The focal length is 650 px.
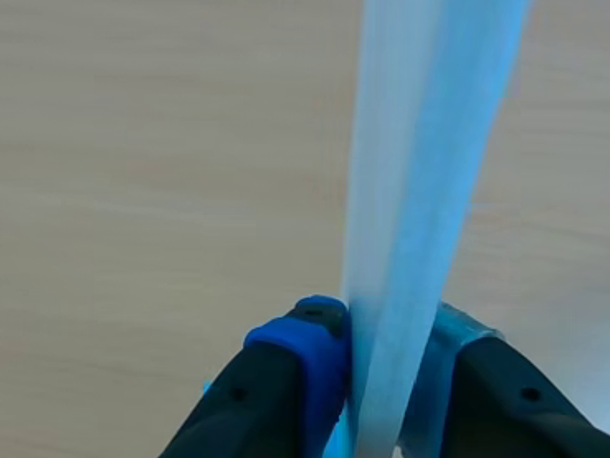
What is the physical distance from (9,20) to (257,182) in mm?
157

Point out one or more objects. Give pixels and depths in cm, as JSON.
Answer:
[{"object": "white card", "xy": [433, 134], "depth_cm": 6.4}]

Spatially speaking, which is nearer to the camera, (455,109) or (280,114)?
(455,109)

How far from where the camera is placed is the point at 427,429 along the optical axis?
0.352 ft

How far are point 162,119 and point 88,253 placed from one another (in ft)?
0.24

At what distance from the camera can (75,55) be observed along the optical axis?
291 millimetres

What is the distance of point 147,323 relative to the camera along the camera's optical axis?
196 millimetres

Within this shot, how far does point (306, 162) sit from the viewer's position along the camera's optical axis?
0.25 m

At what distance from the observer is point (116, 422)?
173 mm

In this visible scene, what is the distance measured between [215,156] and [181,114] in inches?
1.12

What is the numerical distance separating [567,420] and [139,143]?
0.20 m

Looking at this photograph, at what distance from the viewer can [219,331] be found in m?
0.19

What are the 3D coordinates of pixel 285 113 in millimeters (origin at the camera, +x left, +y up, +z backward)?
(8, 46, -267)

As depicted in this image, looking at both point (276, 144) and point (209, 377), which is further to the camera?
point (276, 144)

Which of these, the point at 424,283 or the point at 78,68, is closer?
the point at 424,283

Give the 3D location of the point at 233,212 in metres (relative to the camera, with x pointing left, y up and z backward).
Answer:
(0.025, 0.005, -0.228)

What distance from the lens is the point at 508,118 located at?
271 millimetres

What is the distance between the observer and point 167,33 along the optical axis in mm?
304
